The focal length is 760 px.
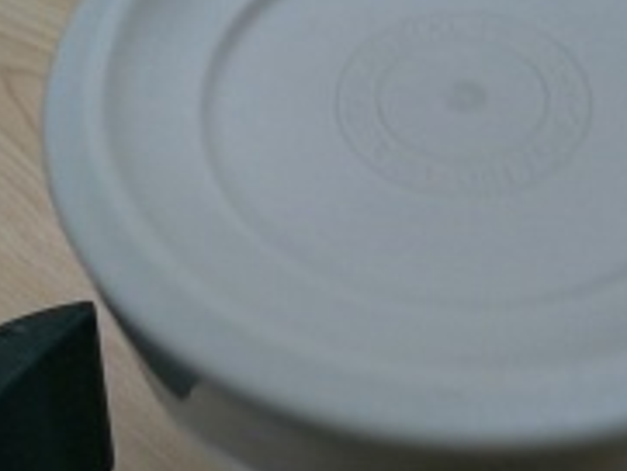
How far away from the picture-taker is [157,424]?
0.146 meters

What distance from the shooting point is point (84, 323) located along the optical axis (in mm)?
85

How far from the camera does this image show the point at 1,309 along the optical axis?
16.6cm

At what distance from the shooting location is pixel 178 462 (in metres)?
0.141

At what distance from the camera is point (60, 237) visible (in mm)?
176

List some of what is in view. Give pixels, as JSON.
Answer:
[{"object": "lidded tub", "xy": [483, 223]}]
